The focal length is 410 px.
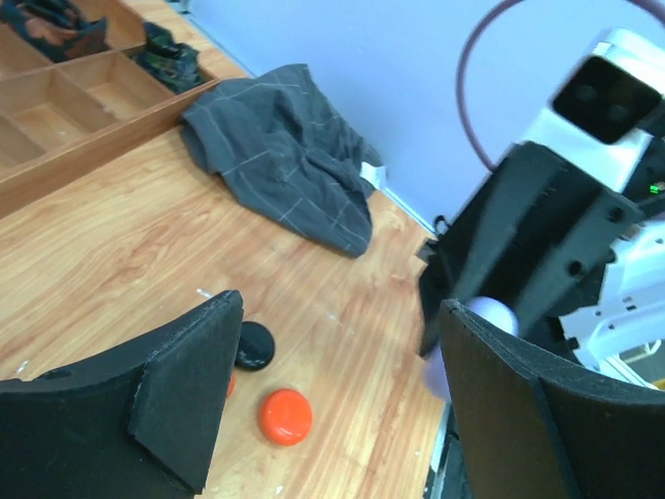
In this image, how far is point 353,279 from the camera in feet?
1.75

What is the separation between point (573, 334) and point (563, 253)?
0.28 m

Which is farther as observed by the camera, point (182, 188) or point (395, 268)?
point (395, 268)

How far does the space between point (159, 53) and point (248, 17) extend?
0.32m

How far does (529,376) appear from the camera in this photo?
0.08 metres

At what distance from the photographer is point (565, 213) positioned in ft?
0.70

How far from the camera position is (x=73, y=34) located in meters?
0.40

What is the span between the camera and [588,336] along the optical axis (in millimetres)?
414

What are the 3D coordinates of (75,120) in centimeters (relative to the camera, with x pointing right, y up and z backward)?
(-27.9, 14.1, -42.4)

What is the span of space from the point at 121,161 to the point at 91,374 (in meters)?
0.43

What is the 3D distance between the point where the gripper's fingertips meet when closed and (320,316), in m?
0.32

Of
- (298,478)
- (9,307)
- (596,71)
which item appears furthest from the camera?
(298,478)

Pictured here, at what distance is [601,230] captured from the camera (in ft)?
0.64

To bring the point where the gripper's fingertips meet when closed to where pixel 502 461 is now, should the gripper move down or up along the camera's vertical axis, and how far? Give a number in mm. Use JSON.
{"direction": "down", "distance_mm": 27}

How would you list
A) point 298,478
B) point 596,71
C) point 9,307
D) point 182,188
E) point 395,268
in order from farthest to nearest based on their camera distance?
1. point 395,268
2. point 182,188
3. point 298,478
4. point 9,307
5. point 596,71

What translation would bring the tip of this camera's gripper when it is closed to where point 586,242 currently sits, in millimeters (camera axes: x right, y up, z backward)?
(122, 24, -47)

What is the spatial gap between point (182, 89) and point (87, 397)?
1.677 feet

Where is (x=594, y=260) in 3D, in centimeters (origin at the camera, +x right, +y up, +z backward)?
(12.4, -0.4, -19.5)

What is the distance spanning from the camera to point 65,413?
56mm

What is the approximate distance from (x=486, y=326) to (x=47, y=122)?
1.570 feet

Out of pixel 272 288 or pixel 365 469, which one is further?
pixel 272 288

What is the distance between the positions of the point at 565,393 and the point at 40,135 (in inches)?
19.35

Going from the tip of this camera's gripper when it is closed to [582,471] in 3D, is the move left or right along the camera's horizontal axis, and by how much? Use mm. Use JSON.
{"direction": "right", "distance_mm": 38}

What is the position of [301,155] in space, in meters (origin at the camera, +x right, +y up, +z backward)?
(-0.050, 0.131, -0.545)

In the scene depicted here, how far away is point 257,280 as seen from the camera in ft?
1.47

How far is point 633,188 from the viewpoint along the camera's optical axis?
0.849ft

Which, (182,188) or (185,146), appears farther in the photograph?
(185,146)
